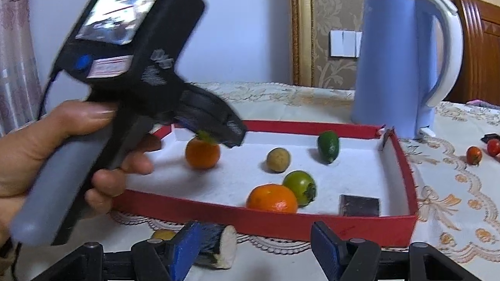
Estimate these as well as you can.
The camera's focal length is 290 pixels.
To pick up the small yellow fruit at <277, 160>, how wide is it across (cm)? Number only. 2.8
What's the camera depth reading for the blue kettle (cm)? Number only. 38.8
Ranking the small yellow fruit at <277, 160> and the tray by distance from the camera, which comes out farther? small yellow fruit
